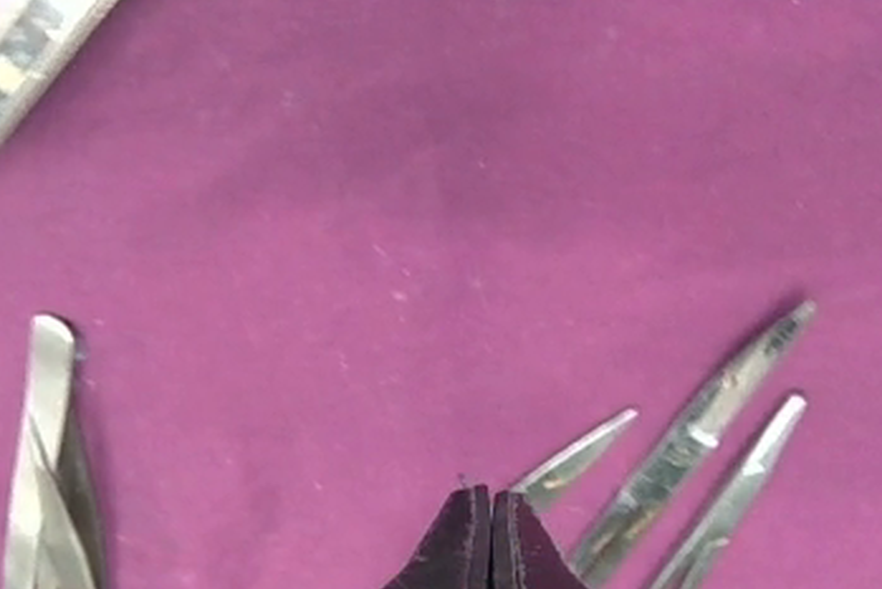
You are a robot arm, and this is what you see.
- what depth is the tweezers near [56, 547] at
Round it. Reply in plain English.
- The tweezers near [56, 547] sits about 10 in away.
